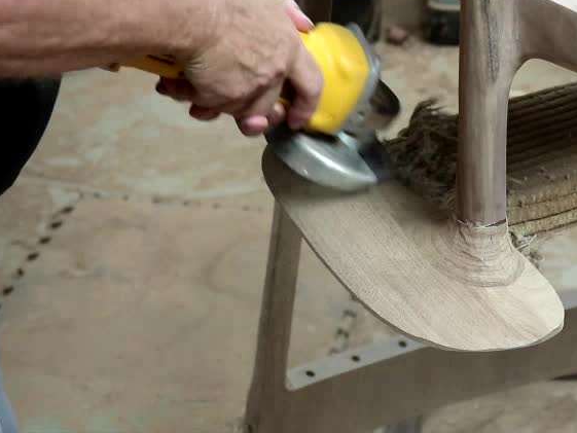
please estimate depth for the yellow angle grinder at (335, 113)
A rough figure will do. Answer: Roughly 1.2 metres.
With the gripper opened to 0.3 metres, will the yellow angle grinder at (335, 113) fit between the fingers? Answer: Yes.
